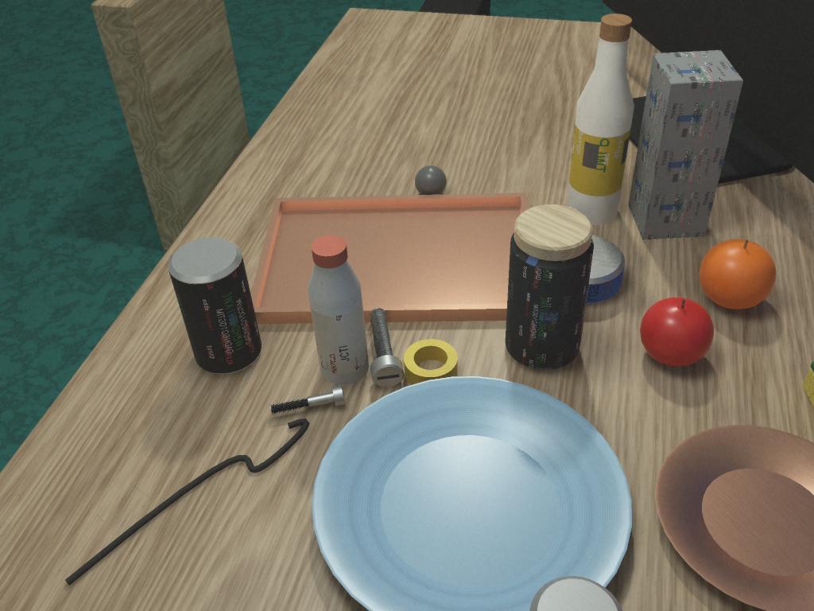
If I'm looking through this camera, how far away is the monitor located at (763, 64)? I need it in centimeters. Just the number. 91.5
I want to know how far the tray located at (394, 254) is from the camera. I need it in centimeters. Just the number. 92.2
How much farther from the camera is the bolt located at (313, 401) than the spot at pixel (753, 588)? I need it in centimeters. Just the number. 15.3
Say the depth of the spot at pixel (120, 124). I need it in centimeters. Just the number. 314.5
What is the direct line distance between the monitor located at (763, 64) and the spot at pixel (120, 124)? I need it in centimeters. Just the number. 271.6
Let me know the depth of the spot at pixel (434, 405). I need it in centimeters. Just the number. 73.7
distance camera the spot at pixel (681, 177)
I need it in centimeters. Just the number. 87.4
